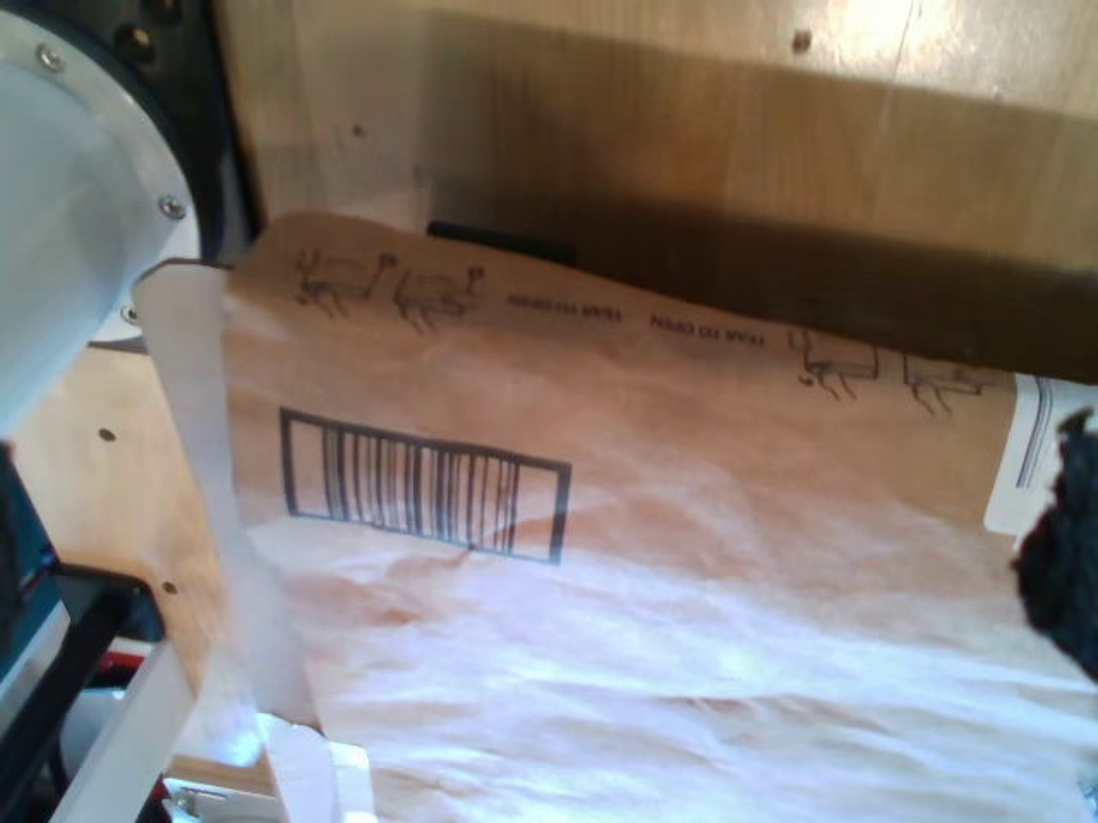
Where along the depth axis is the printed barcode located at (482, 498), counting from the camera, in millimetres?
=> ~259 millimetres
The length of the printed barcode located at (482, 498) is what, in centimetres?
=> ~7.3 centimetres
